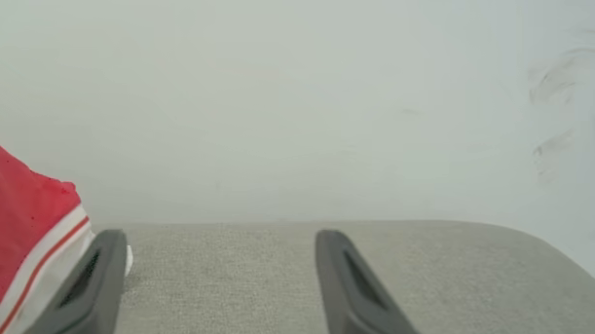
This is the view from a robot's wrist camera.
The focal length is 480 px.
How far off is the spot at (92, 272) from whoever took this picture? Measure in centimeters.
Maybe 8.7 cm.
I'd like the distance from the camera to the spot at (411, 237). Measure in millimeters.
Maybe 485 mm.
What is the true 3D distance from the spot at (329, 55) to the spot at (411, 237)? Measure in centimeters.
Around 23.9 cm.
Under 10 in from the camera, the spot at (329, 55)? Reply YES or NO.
NO
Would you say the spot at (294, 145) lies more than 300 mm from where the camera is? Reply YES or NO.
YES
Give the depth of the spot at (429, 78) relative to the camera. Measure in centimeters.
62.5 cm from the camera.
